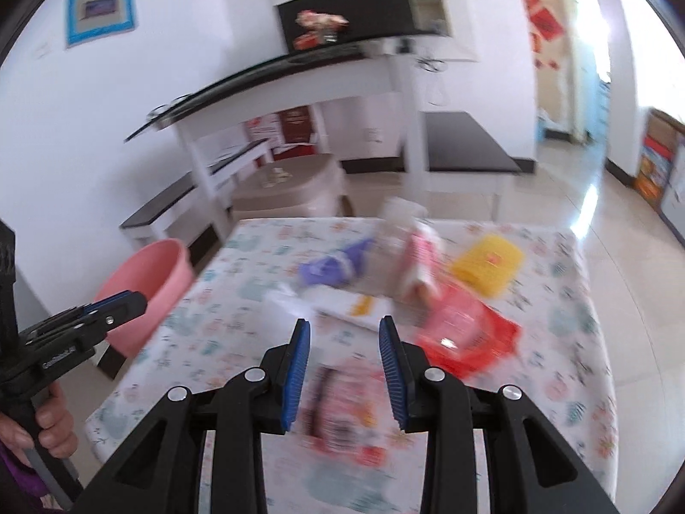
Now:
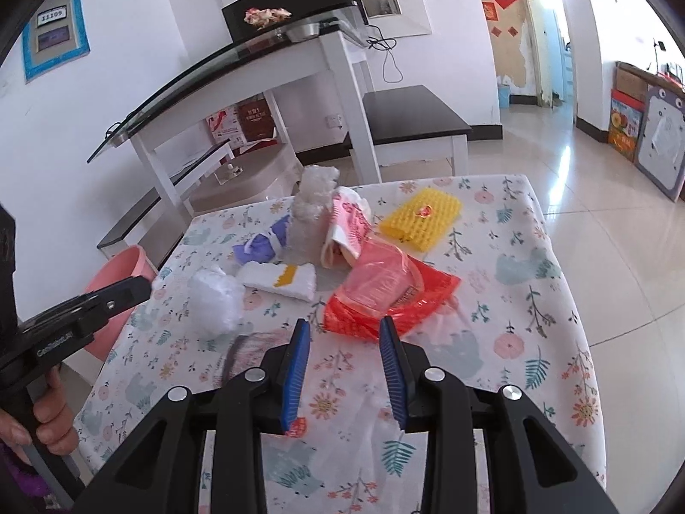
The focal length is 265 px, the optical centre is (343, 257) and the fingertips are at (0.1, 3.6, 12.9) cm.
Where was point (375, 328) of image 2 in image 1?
[455, 368]
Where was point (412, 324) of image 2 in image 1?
[481, 366]
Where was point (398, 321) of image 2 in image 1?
[469, 362]
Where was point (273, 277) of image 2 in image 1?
[347, 305]
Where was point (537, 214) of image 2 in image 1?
[584, 272]
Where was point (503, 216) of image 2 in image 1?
[556, 271]
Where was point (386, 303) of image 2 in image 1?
[461, 346]
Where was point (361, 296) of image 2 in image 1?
[441, 337]
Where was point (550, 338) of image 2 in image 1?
[587, 385]
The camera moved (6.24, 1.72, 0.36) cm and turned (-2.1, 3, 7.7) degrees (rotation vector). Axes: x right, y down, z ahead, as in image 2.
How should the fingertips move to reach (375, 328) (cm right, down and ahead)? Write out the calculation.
Same point in image 1: (455, 368)
Lens distortion: too large to triangulate
Depth by eye ≈ 17.8 cm
Right of the camera = (x − centre x) × depth / focal length = (375 − 343) × 17.8 / 265 = 2.1 cm
Down from the camera = (y − centre y) × depth / focal length = (328 − 257) × 17.8 / 265 = 4.8 cm
Offset = (right, down, depth) − fingertips = (2.1, 4.8, 17.8) − (0.1, 3.6, 12.9) = (2.0, 1.2, 4.9) cm
Is that point where the fingertips would close? no
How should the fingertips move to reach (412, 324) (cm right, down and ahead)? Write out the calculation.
Same point in image 1: (481, 366)
Lens distortion: too large to triangulate
Depth by eye ≈ 18.2 cm
Right of the camera ≈ 4.9 cm
Down from the camera ≈ 4.8 cm
Offset = (right, down, depth) − fingertips = (4.9, 4.8, 18.2) − (0.1, 3.6, 12.9) = (4.8, 1.2, 5.3) cm
Is that point where the fingertips would close? no
